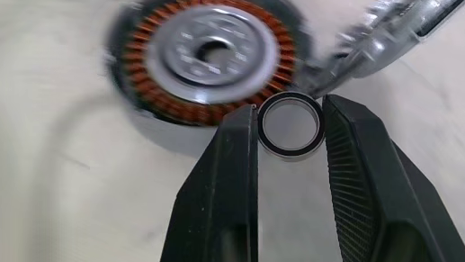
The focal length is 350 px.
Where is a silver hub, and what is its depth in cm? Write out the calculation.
Position in the image: (213, 54)
Edge pixels: (147, 54), (278, 54)
Apparent size = 278 - 147 = 131 px
Real size ≈ 5.9 cm
Depth = focal length · real size / apparent size = 350 · 5.9 / 131 = 15.8 cm
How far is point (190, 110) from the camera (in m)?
0.147
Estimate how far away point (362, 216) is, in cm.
6.6
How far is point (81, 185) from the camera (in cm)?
14.5
